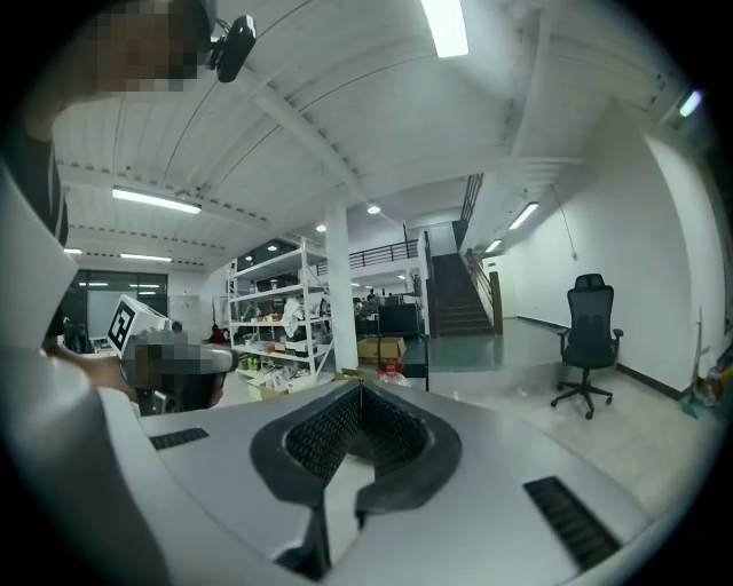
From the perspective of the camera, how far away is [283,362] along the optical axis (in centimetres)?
290.2

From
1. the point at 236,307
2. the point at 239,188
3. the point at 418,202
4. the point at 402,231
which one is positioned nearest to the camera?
the point at 239,188

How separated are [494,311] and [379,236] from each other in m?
6.681

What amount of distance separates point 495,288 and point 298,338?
3.733 m

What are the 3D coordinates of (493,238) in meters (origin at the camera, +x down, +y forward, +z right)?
(-1.827, 4.451, 4.077)

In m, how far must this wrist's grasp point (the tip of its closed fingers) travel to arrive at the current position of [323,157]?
2.124

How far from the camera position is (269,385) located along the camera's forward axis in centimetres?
178.6

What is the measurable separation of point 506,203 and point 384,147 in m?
2.819

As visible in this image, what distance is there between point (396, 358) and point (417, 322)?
1.301m

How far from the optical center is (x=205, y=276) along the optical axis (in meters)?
4.621

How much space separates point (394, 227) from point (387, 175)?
662.0 centimetres

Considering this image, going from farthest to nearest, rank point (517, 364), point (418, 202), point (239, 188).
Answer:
point (418, 202)
point (239, 188)
point (517, 364)

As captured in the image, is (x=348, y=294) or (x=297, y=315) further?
(x=348, y=294)

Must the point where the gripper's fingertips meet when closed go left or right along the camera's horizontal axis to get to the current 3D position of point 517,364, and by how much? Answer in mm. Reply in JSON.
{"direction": "right", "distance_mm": 1847}

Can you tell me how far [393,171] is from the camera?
77.52 inches

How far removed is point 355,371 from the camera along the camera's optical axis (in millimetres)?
2022

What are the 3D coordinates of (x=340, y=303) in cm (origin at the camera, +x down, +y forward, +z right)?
(8.4, 226.1, -27.2)

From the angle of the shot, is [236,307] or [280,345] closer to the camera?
[280,345]

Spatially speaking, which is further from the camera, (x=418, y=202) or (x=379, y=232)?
(x=379, y=232)

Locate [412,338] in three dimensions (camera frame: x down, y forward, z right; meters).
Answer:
(0.914, 3.730, 1.154)

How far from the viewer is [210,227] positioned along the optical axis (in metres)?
2.653

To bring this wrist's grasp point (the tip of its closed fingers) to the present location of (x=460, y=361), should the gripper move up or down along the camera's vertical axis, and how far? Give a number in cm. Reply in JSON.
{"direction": "down", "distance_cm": 80.4}

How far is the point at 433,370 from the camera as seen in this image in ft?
6.288

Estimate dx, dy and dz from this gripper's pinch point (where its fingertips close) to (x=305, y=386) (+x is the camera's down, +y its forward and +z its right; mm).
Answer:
(869, 1530, -574)

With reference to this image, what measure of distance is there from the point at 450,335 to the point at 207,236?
5.833 m

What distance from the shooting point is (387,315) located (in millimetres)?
3644

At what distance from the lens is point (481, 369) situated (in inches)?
66.06
